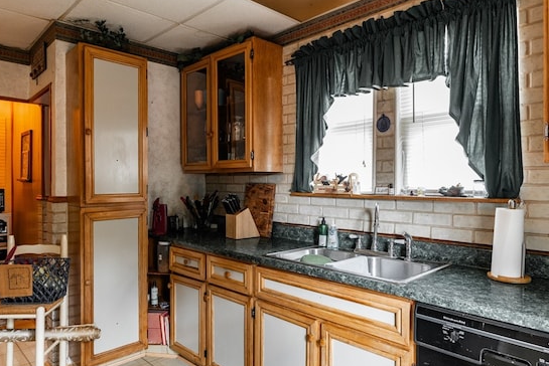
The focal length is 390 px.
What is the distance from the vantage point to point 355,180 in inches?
103

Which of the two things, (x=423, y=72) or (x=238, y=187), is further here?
(x=238, y=187)

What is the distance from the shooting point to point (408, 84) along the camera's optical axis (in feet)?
7.75

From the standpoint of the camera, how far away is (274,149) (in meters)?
3.00

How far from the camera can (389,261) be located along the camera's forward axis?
2.28 meters

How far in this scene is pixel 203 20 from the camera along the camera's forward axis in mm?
2857

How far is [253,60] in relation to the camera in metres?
2.88

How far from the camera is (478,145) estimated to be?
2.02 meters

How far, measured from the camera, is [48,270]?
2.41 meters

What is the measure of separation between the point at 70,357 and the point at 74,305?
0.39 meters

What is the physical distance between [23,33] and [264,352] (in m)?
2.99

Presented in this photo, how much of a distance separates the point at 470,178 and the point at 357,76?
0.95 m

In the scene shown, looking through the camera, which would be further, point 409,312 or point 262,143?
point 262,143

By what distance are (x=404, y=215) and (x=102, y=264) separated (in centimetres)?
212

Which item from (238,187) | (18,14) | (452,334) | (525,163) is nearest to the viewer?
(452,334)

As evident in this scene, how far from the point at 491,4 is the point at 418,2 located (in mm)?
431

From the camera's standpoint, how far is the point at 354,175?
2.62 metres

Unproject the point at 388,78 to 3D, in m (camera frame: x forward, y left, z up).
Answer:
(2.37, -0.68, 0.63)

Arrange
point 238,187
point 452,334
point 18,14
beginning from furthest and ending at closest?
point 238,187
point 18,14
point 452,334

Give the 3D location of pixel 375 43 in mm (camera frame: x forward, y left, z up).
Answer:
(2438, -622, 860)

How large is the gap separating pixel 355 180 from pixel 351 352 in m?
1.13

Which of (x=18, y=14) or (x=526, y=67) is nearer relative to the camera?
(x=526, y=67)

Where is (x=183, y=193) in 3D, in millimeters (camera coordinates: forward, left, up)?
(3711, 857, -101)
